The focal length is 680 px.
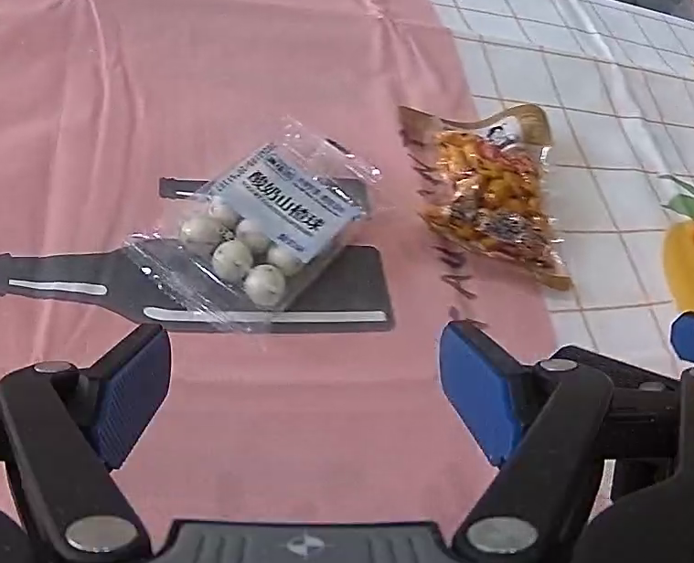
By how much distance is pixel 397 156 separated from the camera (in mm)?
351

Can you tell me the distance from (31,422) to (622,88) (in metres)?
0.469

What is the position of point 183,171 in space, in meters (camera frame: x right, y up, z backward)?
(-0.075, 0.050, -0.306)

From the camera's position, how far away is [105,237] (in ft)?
0.906

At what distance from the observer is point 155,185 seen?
0.974ft

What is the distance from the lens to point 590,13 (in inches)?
20.08

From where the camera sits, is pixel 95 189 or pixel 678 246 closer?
pixel 95 189

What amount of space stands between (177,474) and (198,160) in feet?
0.490

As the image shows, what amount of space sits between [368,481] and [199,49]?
0.240 meters

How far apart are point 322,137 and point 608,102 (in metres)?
0.225

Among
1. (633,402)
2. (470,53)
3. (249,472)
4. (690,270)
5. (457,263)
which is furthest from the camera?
(470,53)

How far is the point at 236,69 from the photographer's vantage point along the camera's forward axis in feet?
1.146

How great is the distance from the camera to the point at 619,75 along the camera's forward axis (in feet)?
1.510

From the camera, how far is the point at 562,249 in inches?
13.87

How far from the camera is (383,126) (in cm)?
36.0

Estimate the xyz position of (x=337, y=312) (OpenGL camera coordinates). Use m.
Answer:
(-0.004, -0.013, -0.292)

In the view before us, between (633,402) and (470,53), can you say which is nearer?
(633,402)

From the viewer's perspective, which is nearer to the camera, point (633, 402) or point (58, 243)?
point (633, 402)

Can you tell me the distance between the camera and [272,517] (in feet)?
0.781

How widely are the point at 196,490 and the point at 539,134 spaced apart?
26.2 cm

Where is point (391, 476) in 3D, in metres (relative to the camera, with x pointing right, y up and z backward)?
(0.018, -0.077, -0.260)

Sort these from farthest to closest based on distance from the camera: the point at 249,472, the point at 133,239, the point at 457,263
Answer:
the point at 457,263 > the point at 133,239 > the point at 249,472

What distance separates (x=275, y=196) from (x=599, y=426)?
222 millimetres
